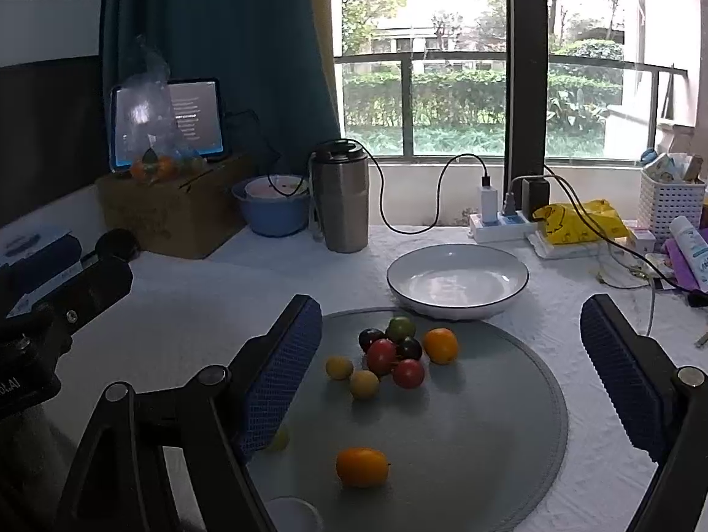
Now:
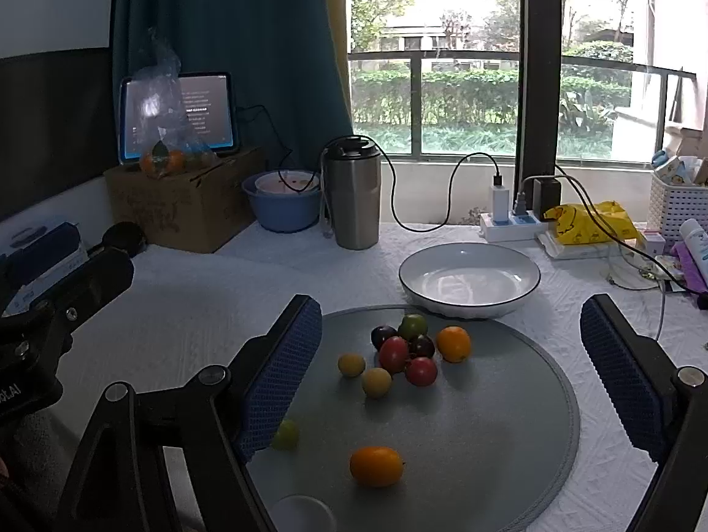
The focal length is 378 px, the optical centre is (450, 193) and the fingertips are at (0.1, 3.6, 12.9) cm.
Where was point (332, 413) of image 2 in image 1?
[319, 415]
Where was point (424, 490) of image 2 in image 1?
[410, 491]
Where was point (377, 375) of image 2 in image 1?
[364, 378]
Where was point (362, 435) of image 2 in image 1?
[349, 436]
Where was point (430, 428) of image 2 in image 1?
[416, 429]
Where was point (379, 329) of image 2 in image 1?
[366, 332]
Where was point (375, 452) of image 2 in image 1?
[361, 454]
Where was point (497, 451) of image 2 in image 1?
[484, 452]
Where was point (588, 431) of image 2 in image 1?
[575, 431]
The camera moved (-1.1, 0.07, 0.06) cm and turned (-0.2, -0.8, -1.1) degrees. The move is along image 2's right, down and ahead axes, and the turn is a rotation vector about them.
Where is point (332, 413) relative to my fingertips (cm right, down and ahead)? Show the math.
Match in image 1: (319, 415)
Lens distortion: too large to triangulate
Depth by eye ~ 27.2 cm
Right of the camera ~ -10.1 cm
Down from the camera ~ 18.8 cm
Offset = (right, down, depth) - fingertips = (-10.1, 18.8, 27.2) - (0.1, 3.6, 12.9) = (-10.2, 15.2, 14.3) cm
Between the fingers? no
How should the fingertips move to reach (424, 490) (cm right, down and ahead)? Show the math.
Match in image 1: (410, 491)
Lens distortion: too large to triangulate
Depth by eye ~ 20.6 cm
Right of the camera ~ -1.9 cm
Down from the camera ~ 21.0 cm
Offset = (right, down, depth) - fingertips = (-1.9, 21.0, 20.6) - (0.1, 3.6, 12.9) = (-2.0, 17.4, 7.7) cm
Between the fingers? no
